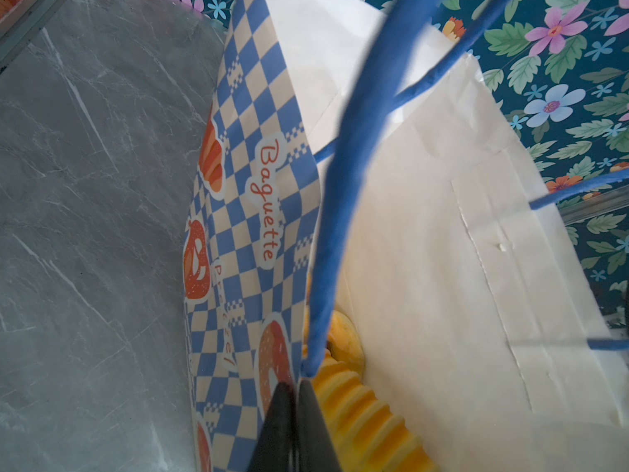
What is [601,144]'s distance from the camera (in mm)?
623

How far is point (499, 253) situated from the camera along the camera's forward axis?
191 millimetres

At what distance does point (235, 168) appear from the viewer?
0.143 m

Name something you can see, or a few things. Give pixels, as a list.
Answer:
- blue cord handle (337, 203)

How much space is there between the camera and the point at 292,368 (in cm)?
8.8

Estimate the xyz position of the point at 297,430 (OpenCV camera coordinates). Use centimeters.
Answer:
(-0.5, 4.8, 7.2)

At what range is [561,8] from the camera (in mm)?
439

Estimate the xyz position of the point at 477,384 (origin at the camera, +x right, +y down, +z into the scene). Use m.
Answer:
(0.116, 0.100, 0.206)

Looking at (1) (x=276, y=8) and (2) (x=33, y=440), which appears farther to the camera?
(2) (x=33, y=440)

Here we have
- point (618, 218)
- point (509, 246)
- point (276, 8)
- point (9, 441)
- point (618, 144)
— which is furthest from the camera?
point (618, 218)

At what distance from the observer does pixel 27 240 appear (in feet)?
0.852

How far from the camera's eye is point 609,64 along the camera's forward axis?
49.5 centimetres

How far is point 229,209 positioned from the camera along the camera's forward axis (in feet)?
0.491

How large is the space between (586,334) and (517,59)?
518 millimetres

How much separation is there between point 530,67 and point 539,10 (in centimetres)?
8.9

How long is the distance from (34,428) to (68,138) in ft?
0.924

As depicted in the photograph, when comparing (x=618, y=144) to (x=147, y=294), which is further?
(x=618, y=144)

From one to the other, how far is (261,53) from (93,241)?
11.14 inches
